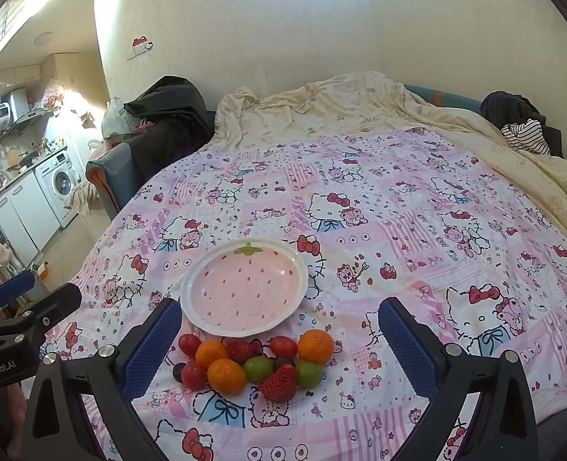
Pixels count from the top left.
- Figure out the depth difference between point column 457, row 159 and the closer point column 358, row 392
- Approx. 41.6cm.
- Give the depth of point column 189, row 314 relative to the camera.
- Approx. 31.0cm.
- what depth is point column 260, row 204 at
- Approx. 56.4cm.
